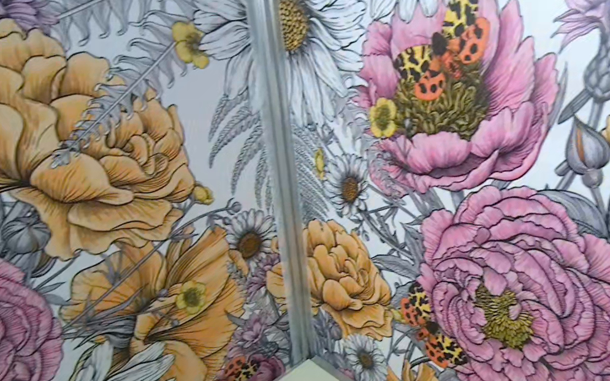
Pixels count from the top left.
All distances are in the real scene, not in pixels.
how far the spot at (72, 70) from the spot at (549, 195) ~25.9 inches
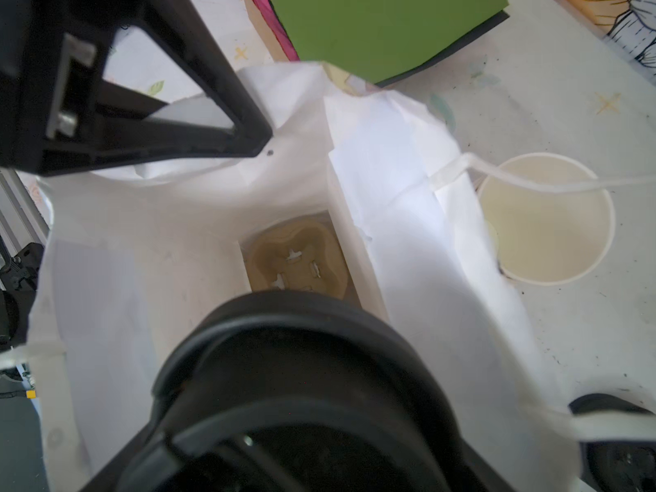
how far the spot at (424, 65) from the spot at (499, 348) ~12.2 inches
